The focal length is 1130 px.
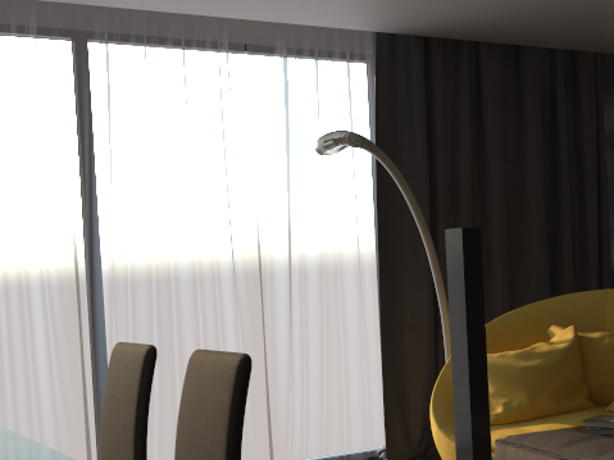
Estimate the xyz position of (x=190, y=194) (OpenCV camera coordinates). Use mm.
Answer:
(-638, -193, 6270)

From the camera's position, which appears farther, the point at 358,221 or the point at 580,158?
the point at 580,158

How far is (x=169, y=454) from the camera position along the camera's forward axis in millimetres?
6138

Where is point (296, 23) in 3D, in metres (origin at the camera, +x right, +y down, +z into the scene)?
(-0.05, -1.10, 6.16)

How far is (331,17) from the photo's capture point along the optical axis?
6.04 m

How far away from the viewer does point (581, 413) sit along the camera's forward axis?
4.98 m

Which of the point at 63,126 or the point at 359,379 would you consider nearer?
the point at 63,126

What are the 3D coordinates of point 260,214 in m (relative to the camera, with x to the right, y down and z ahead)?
(-0.26, -0.09, 6.54)

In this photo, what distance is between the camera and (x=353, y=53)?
7.00 m

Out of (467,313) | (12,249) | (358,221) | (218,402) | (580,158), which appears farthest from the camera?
(580,158)

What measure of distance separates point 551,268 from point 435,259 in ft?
5.98

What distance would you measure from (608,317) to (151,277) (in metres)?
2.41

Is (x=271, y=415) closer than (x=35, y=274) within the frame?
No

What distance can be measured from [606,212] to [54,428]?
387cm

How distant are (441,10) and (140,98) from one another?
1667 mm

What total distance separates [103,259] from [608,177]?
346cm

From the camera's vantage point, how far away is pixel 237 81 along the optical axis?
257 inches

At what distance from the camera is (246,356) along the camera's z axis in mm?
2696

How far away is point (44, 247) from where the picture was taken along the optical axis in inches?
232

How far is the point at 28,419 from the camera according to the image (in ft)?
18.8

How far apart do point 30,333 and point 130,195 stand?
0.93m

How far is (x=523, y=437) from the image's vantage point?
308 centimetres

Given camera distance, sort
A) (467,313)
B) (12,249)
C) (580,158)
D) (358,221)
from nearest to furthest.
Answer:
(467,313), (12,249), (358,221), (580,158)
